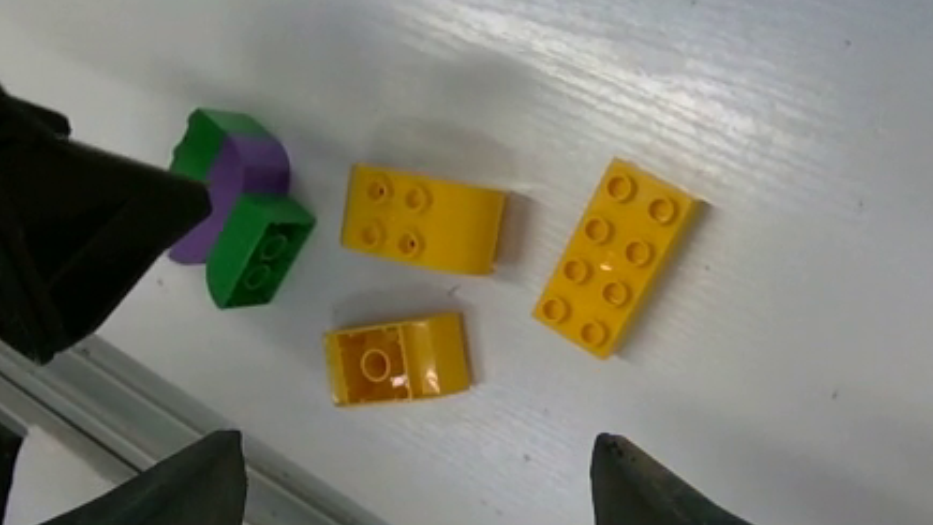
If I drag the yellow lego at [635, 221] straight toward the purple brick at [249, 163], which way does it move in the image, right or left?

left

If you scanned the image starting at its left edge, which would you reach last, the yellow lego at [635, 221] or the yellow brick at [408, 361]?

the yellow lego

Measuring distance in pixels from the image's bottom edge, which of the purple brick at [249, 163] or the green end brick at [260, 243] is closer?

the green end brick

If the wrist camera were rolled a half turn about its viewing axis before the shot, which side of the yellow brick at [408, 361] would the green end brick at [260, 243] appear on, right or left?

right

